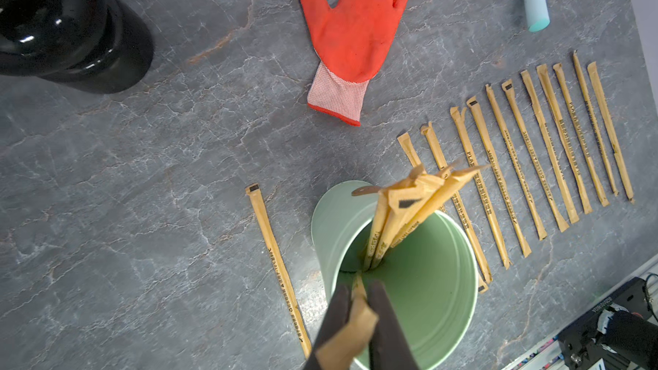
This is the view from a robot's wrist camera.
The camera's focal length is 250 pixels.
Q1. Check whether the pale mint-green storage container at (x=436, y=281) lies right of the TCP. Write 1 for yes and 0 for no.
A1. 1

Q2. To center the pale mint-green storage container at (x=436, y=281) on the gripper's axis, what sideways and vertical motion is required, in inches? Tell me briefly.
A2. Shift 2.7 inches right and 3.7 inches down.

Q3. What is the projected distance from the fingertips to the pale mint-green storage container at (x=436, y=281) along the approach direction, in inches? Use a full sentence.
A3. The fingertips would draw even with the pale mint-green storage container at (x=436, y=281) after a forward move of 3.1 inches.

